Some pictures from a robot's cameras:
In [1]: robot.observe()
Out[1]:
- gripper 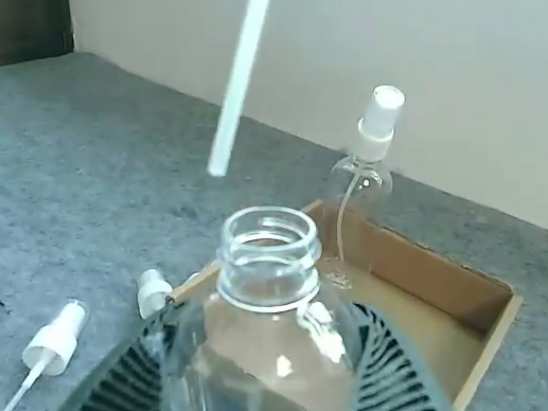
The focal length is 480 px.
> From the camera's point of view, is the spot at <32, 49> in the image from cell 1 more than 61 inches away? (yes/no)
no
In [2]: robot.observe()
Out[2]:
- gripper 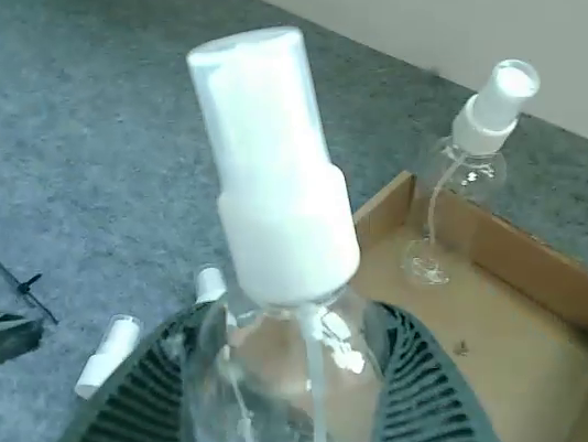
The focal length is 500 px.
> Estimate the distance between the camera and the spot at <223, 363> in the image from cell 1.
approximately 3.8 inches
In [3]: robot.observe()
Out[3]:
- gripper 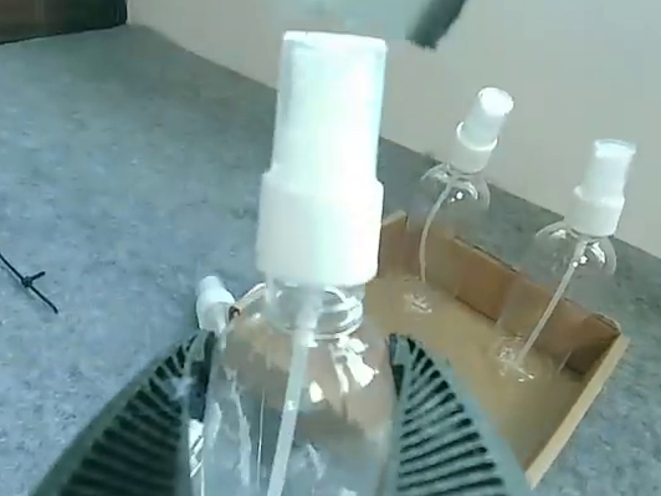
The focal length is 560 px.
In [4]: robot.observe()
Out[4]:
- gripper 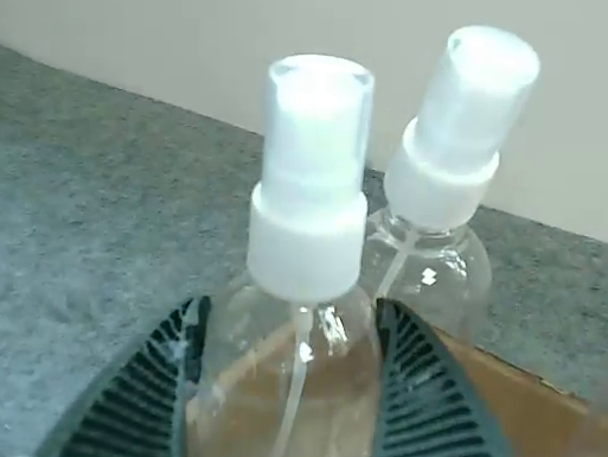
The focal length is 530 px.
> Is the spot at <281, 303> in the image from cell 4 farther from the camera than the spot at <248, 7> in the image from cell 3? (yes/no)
no
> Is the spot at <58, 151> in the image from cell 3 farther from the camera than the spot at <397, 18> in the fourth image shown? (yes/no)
yes
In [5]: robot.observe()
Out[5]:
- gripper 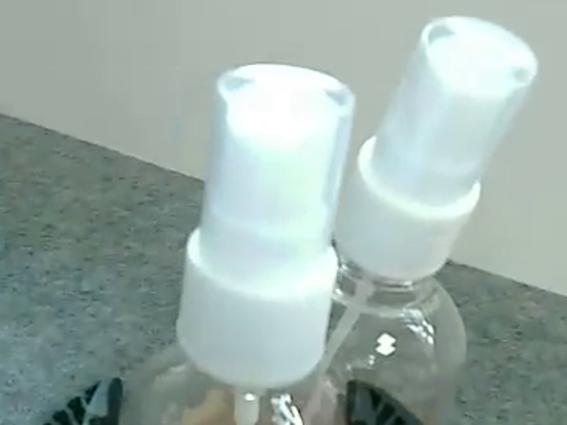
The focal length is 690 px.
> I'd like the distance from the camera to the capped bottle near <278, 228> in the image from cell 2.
approximately 3.3 inches
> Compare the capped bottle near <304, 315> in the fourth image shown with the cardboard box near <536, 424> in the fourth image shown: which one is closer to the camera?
the capped bottle
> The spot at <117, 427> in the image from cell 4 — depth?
approximately 3.3 inches
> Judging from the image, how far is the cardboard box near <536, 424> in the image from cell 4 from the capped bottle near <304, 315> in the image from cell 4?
approximately 4.2 inches
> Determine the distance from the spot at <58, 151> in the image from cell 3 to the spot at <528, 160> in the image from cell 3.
approximately 15.4 inches
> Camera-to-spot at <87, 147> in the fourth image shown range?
approximately 14.5 inches
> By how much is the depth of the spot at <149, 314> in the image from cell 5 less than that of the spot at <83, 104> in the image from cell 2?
5.0 inches
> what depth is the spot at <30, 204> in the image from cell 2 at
approximately 13.2 inches
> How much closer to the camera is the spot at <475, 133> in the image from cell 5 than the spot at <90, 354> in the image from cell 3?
7.6 inches
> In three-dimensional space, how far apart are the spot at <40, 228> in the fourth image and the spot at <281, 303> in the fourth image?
approximately 9.0 inches
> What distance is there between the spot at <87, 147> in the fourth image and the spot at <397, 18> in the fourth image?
approximately 8.8 inches
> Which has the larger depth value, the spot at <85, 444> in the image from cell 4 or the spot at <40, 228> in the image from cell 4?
the spot at <40, 228> in the image from cell 4
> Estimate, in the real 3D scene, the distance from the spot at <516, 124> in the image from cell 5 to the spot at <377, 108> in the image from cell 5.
approximately 2.4 inches
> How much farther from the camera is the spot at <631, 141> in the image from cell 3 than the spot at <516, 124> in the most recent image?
4.7 inches
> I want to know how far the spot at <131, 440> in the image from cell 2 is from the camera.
approximately 3.1 inches
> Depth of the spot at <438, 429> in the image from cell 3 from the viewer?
approximately 3.7 inches
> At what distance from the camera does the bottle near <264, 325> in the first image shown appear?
approximately 3.6 inches
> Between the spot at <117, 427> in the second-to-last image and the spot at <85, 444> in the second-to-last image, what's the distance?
approximately 0.2 inches
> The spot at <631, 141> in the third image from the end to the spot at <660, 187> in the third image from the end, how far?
approximately 1.6 inches
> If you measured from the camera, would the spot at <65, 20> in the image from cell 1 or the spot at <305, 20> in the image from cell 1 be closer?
the spot at <305, 20> in the image from cell 1
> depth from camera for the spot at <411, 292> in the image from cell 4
approximately 5.4 inches
